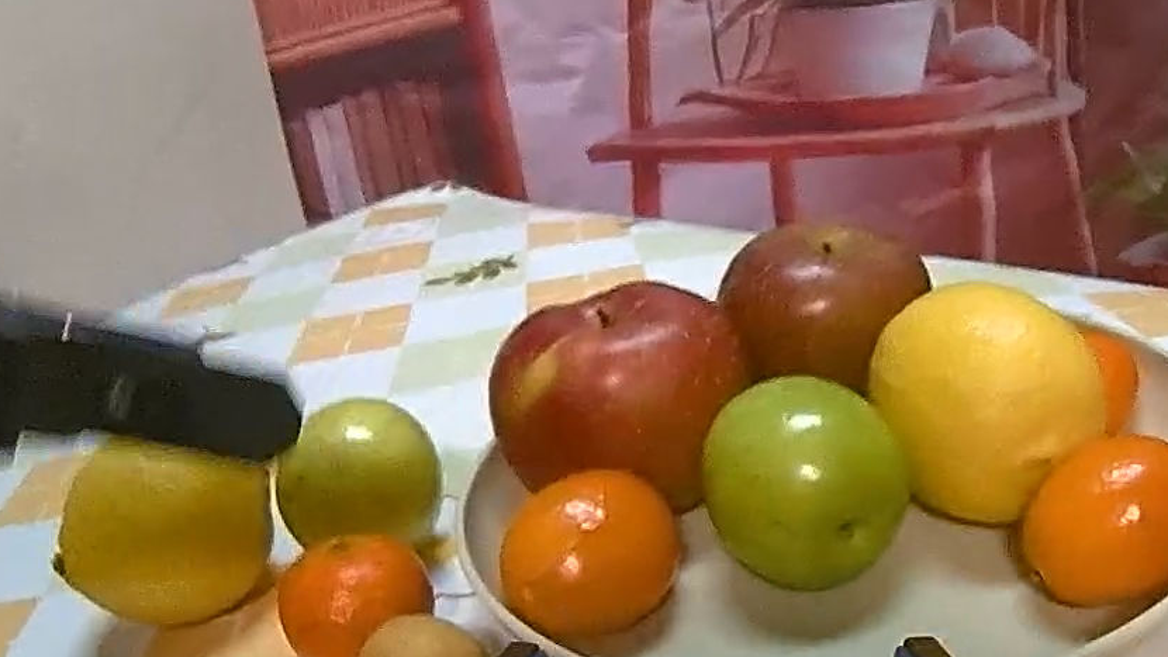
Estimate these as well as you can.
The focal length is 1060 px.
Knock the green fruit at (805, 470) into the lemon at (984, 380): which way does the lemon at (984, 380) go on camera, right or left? right
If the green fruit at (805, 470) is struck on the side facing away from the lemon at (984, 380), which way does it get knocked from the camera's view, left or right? right
